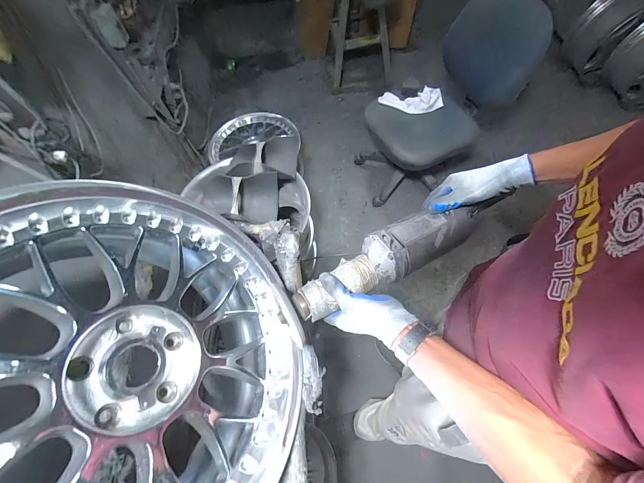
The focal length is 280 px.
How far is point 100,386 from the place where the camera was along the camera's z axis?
13.75 inches

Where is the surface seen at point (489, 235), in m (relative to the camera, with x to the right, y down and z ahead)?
(0.799, -0.027, 1.352)

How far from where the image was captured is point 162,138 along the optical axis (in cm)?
119.5

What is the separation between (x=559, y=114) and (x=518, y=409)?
212.8cm

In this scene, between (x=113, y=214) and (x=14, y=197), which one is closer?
(x=14, y=197)

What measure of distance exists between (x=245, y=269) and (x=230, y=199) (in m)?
0.549

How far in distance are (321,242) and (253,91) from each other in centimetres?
108.5

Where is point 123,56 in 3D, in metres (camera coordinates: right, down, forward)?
(-0.650, -0.608, 0.929)

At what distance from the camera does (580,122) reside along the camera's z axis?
1.736 m

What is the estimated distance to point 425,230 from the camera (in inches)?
19.52

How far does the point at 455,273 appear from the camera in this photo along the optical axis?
131.6 cm

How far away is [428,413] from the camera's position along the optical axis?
1.662 ft

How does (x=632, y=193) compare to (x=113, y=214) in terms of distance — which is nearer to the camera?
(x=632, y=193)

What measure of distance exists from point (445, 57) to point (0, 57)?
1.362 m

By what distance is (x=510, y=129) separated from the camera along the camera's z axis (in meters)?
1.818

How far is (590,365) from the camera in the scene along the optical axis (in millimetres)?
190

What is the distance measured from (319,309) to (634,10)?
2.129 metres

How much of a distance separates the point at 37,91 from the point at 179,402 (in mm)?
791

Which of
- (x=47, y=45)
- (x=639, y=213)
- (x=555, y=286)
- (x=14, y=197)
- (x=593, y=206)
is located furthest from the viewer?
(x=47, y=45)

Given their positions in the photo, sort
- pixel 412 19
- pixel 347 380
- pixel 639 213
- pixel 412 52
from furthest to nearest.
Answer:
pixel 412 52 → pixel 412 19 → pixel 347 380 → pixel 639 213

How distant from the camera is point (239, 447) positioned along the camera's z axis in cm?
42.2

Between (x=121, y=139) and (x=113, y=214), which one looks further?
(x=121, y=139)

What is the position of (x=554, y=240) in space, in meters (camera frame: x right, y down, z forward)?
(0.236, -0.001, 0.288)
